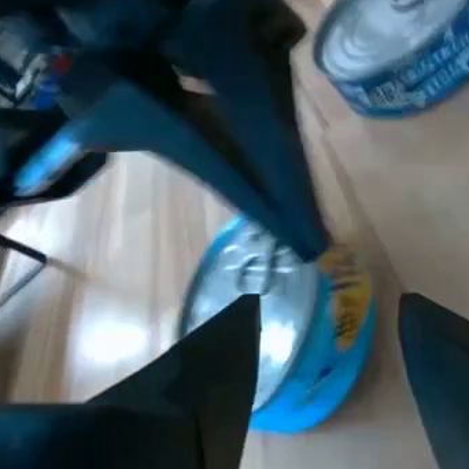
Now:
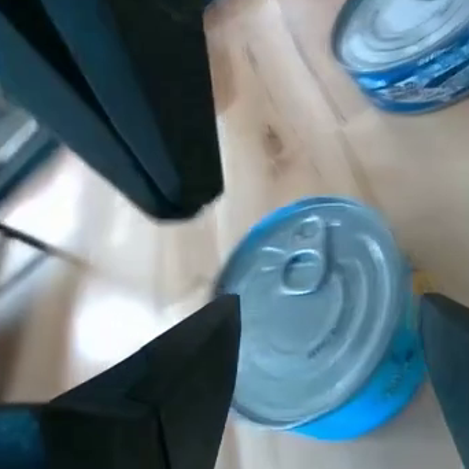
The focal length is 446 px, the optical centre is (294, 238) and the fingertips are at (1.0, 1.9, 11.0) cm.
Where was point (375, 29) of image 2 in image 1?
[354, 39]
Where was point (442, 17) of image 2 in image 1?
[414, 26]
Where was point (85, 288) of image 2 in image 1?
[82, 299]
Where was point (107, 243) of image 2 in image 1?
[104, 251]
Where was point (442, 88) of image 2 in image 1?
[416, 93]
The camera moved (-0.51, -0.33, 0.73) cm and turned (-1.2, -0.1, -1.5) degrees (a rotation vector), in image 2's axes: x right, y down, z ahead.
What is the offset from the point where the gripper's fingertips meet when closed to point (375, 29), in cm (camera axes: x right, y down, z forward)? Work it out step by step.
Match in image 1: (354, 39)
Lens distortion: small
Corrected for the turn = (354, 39) rotated by (1.2, 0.1, 1.5) degrees = (361, 29)
Shift in x = 361 - 375 = -14 px
Pixels from centre = 361 - 294 = 67 px
Depth = (focal length × move right - pixels from centre × move ahead) / shift = (446 × (-0.51) - 67 × 0.73) / (-14) = (-227.46 - 48.91) / (-14) = -276.37 / (-14) = 19.7 cm
Right of the camera = (x - centre x) × depth / focal length = (375 - 294) × 19.7 / 446 = 3.6 cm
Down from the camera = (y - centre y) × depth / focal length = (29 - 238) × 19.7 / 446 = -9.2 cm
From the fingertips = (right, down, depth) - fingertips = (3.6, -9.2, 19.7) - (1.0, 1.9, 11.0) = (2.6, -11.1, 8.7) cm
Between the fingers? no
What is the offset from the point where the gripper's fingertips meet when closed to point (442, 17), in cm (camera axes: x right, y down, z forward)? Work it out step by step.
Match in image 1: (414, 26)
Lens distortion: small
Corrected for the turn = (414, 26) rotated by (1.2, 0.1, 1.5) degrees = (422, 18)
Shift in x = 422 - 442 = -20 px
Pixels from centre = 422 - 294 = 128 px
Depth = (focal length × move right - pixels from centre × move ahead) / shift = (446 × (-0.51) - 128 × 0.73) / (-20) = (-227.46 - 93.44) / (-20) = -320.9 / (-20) = 16.0 cm
Right of the camera = (x - centre x) × depth / focal length = (442 - 294) × 16.0 / 446 = 5.3 cm
Down from the camera = (y - centre y) × depth / focal length = (17 - 238) × 16.0 / 446 = -7.9 cm
From the fingertips = (right, down, depth) - fingertips = (5.3, -7.9, 16.0) - (1.0, 1.9, 11.0) = (4.3, -9.8, 5.0) cm
Between the fingers? no
